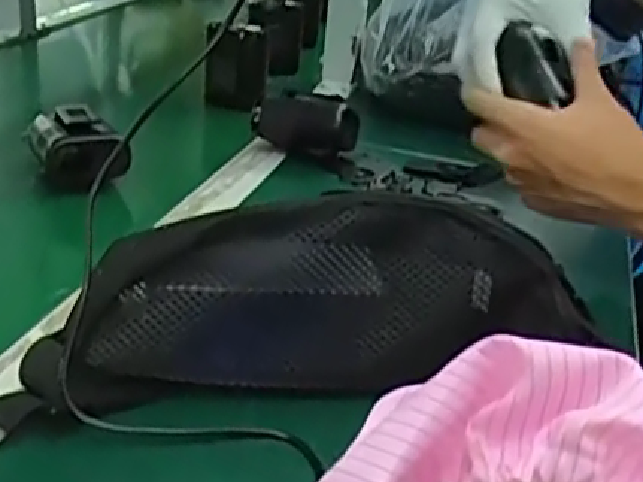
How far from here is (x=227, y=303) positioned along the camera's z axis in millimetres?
439

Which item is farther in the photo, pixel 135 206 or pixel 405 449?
pixel 135 206

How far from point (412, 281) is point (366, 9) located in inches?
20.37

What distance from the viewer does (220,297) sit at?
1.432 ft

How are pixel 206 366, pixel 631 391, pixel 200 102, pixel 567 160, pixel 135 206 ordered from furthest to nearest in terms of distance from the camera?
pixel 135 206 → pixel 200 102 → pixel 567 160 → pixel 206 366 → pixel 631 391

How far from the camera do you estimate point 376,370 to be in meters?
0.456

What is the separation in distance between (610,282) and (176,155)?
1.752 ft

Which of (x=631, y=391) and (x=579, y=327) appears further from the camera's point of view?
(x=579, y=327)

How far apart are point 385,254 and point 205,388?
0.117 meters

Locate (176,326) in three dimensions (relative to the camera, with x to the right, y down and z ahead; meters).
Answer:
(-0.073, 0.043, 0.433)

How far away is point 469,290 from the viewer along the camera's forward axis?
0.460m

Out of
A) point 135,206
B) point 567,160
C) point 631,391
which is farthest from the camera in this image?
point 135,206

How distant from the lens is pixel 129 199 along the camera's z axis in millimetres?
1066

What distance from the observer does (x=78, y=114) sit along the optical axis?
0.685 meters

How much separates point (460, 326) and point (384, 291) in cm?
4.7

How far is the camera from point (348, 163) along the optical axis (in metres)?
0.770

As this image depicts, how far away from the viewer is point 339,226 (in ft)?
1.454

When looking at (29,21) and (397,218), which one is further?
(29,21)

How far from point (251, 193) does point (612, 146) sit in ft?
0.940

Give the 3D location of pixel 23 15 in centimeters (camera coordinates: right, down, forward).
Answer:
(-37.6, -28.4, 107.5)

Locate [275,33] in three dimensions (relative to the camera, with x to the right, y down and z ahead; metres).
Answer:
(-0.054, -0.241, 1.004)

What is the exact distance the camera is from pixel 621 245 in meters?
0.592

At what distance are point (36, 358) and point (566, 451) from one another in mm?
271
